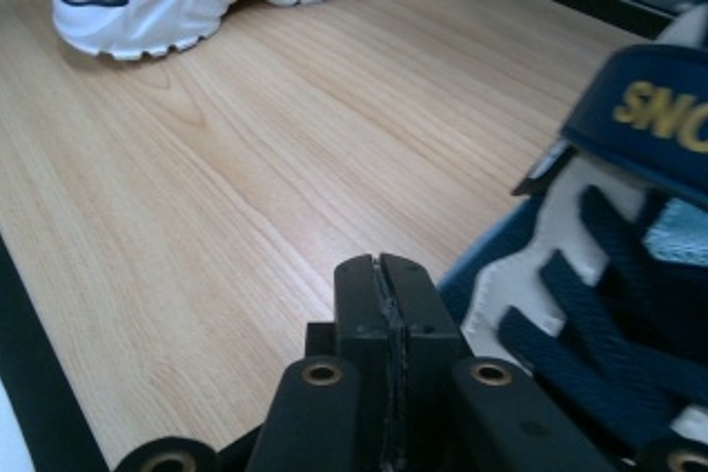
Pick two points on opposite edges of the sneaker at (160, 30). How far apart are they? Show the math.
Actual span: about 8.1 cm
Edges: (59, 30), (217, 30)
Span in pixels = 217 - 59 = 158 px
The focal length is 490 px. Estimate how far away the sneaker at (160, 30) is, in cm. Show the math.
Depth = focal length * actual span / span in pixels = 490 * 8.1 / 158 = 25.1 cm
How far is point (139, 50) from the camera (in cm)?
25.5
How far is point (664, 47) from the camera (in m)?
0.081
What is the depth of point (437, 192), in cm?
19.0
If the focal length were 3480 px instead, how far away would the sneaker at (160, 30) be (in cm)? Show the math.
Depth = focal length * actual span / span in pixels = 3480 * 8.1 / 158 = 178.4 cm
